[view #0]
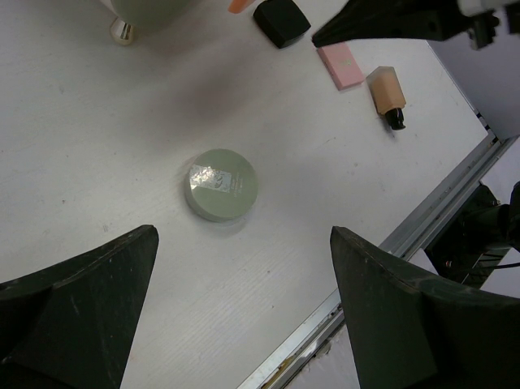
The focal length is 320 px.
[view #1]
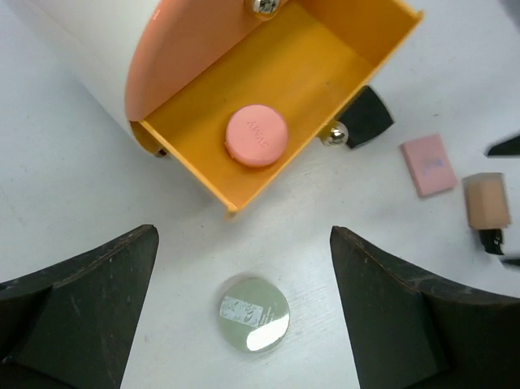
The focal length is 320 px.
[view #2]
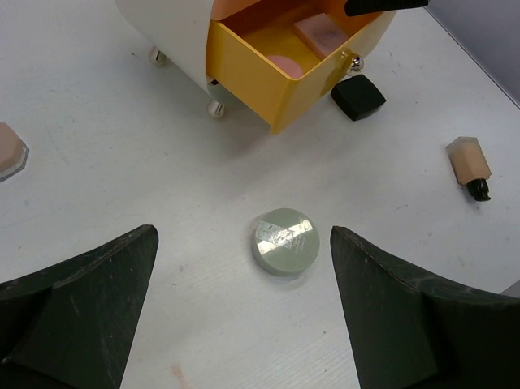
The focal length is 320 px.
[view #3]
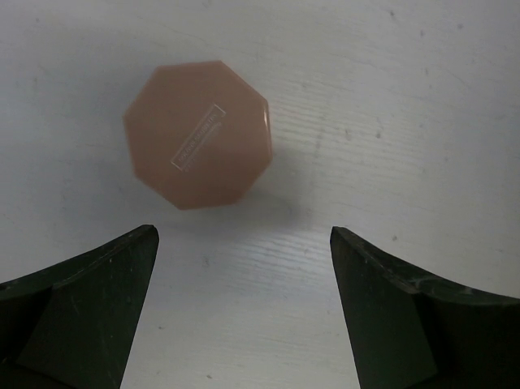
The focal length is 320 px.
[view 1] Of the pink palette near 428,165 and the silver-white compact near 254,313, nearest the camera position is the silver-white compact.
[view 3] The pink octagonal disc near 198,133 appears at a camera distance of 0.14 meters.
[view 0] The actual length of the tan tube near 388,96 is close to 0.10 meters.
